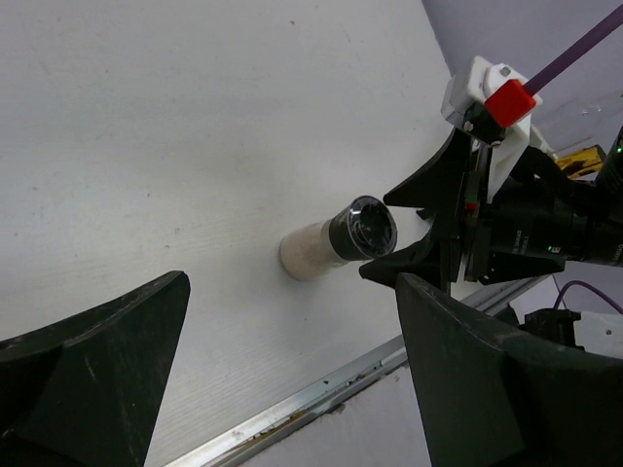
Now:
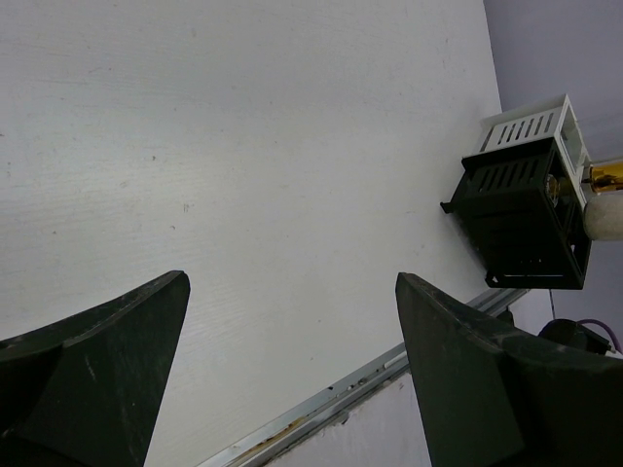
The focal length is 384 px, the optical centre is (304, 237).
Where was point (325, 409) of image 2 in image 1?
[324, 402]
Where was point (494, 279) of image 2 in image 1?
[486, 277]
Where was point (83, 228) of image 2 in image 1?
[96, 250]
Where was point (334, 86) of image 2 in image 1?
[297, 124]
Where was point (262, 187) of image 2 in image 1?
[240, 210]
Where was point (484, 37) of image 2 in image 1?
[441, 66]
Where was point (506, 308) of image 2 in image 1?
[507, 305]
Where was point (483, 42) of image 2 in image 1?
[440, 70]
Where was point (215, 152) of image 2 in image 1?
[198, 186]
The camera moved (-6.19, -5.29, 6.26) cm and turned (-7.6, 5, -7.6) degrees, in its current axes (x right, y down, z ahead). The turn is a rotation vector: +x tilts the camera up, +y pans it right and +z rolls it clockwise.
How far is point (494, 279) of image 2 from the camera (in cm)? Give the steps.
In image 1: (486, 277)
Lens distortion: small
Without the rotation = (486, 277) rotated by (7.6, -5, 7.6) degrees = (442, 246)
Disparity in x = 442 − 494 = -52 px
Pixels from centre = 442 − 304 = 138 px
Depth = (focal length × move right − pixels from centre × move ahead) ÷ disparity = (384 × (-6.19) − 138 × 6.26) ÷ (-52) = (-2376.96 − 863.88) ÷ (-52) = -3240.84 ÷ (-52) = 62.3 cm
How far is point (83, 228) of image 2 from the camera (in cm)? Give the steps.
In image 1: (96, 250)
Lens distortion: small
Without the rotation = (96, 250) rotated by (7.6, -5, 7.6) degrees = (52, 167)
Disparity in y = 167 − 228 = -61 px
Pixels from centre = 167 − 237 = -70 px
Depth = (focal length × move down − pixels from centre × move ahead) ÷ disparity = (384 × (-5.29) − (-70) × 6.26) ÷ (-61) = (-2031.36 − (-438.2)) ÷ (-61) = -1593.16 ÷ (-61) = 26.1 cm
